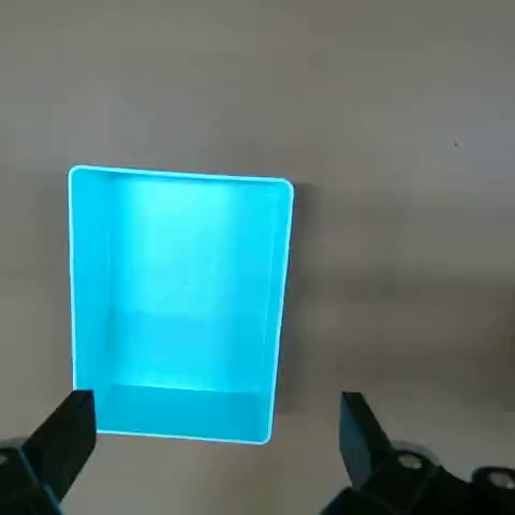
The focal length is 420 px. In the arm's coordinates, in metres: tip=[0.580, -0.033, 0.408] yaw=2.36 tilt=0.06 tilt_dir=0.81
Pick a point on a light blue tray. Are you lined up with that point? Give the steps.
Light blue tray: at (179, 254)
Spot straight below the gripper: (240, 243)
Error right in the picture ≈ -0.081 m
Error up in the picture ≈ -0.015 m
Picture right, in the arm's axes = (cos(yaw), sin(yaw)) = (cos(2.36), sin(2.36)) = (-0.710, 0.704)
Picture up, in the arm's axes = (-sin(yaw), cos(yaw)) = (-0.704, -0.710)
Move = error right × picture right + error up × picture up = -0.081 × (-0.710, 0.704) + (-0.015) × (-0.704, -0.710) = (0.068, -0.046) m
New position = tip + move = (0.580, -0.033) + (0.068, -0.046) = (0.648, -0.079) m
Distance to move = √(0.068² + (-0.046)²) = 0.082 m
Lined up (within 0.02 m)? 0.082 ≥ 0.02, so no
